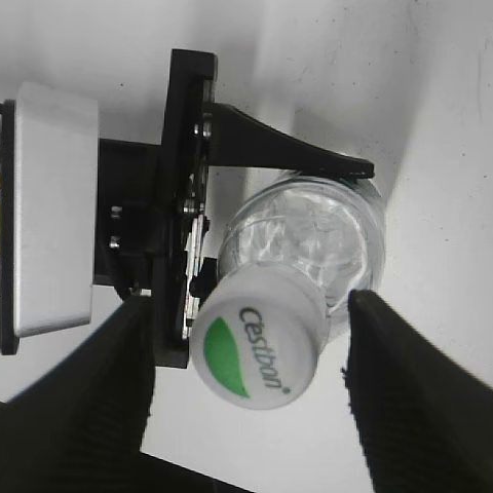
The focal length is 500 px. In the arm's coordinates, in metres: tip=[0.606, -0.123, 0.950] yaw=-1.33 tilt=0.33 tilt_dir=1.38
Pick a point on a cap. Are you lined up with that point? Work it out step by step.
Cap: pixel (256, 350)
Spot straight below the gripper: (251, 333)
Gap right in the image ≈ 0.003 m
Gap up in the image ≈ -0.002 m
Image right, in the arm's axes = (cos(yaw), sin(yaw)) = (cos(-1.33), sin(-1.33)) = (0.238, -0.971)
Image up, in the arm's axes = (-sin(yaw), cos(yaw)) = (0.971, 0.238)
Move = gap right × image right + gap up × image up = 0.003 × (0.238, -0.971) + (-0.002) × (0.971, 0.238) = (-0.001, -0.003) m
Target = tip + move = (0.606, -0.123) + (-0.001, -0.003) = (0.605, -0.126) m
Length of the move = √((-0.001)² + (-0.003)²) = 0.003 m
Lined up (within 0.02 m)? 0.003 < 0.02, so yes
